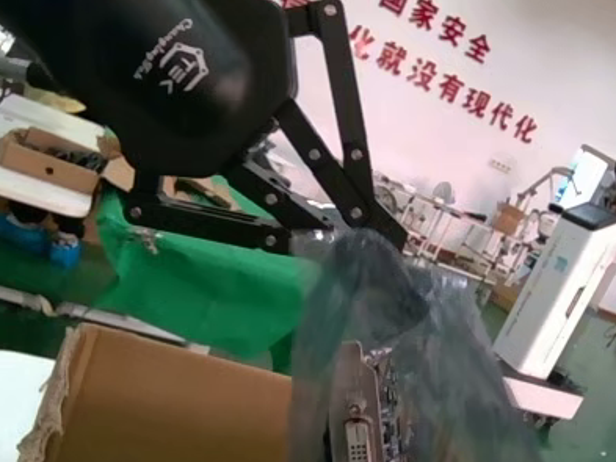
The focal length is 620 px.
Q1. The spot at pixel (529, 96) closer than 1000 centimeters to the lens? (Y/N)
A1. Y

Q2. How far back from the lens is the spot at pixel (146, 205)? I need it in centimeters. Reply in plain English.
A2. From the viewpoint of this photo, the spot at pixel (146, 205) is 24.4 centimeters away.

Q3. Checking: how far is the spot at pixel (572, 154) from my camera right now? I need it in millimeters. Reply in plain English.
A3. Looking through the camera, the spot at pixel (572, 154) is about 7112 millimeters away.

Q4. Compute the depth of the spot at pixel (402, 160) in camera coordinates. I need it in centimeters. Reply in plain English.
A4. In camera coordinates, the spot at pixel (402, 160) has a depth of 677.7 centimeters.

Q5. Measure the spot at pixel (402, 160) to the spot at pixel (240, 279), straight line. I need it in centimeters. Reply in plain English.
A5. The straight-line distance between the spot at pixel (402, 160) and the spot at pixel (240, 279) is 561.8 centimeters.

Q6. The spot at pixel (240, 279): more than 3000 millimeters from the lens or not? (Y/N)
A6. N

